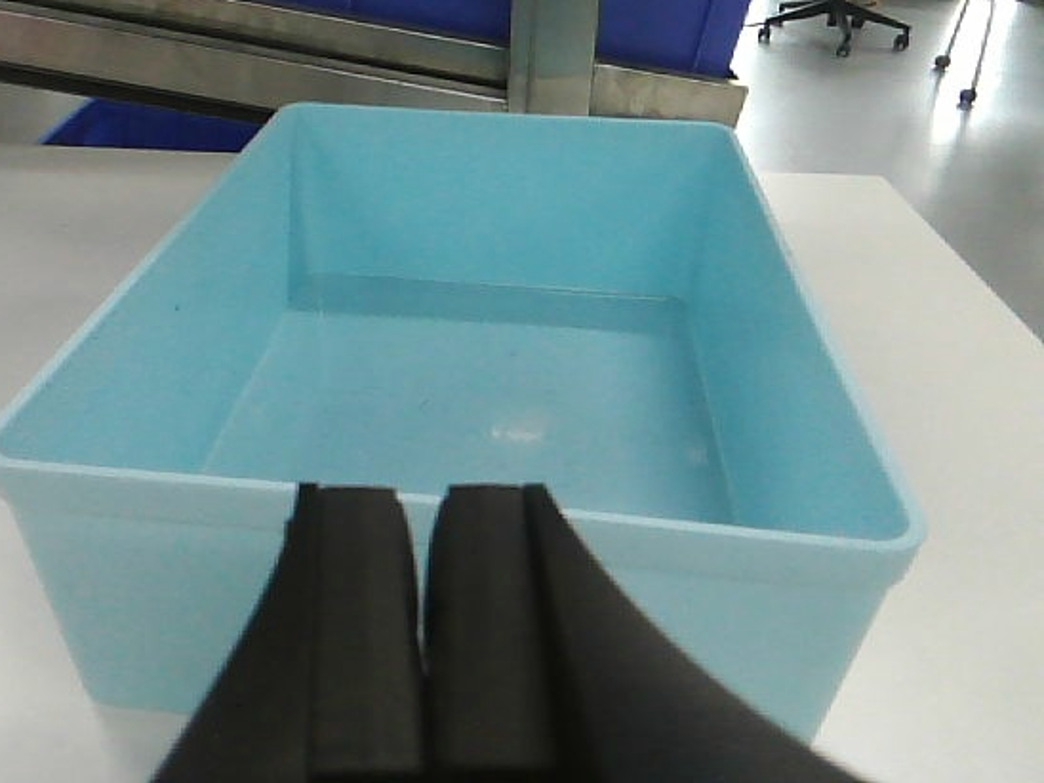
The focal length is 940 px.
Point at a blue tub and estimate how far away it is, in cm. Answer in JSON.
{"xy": [473, 383], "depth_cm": 45.6}
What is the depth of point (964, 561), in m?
0.372
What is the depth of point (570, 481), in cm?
39.4
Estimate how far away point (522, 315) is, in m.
0.512
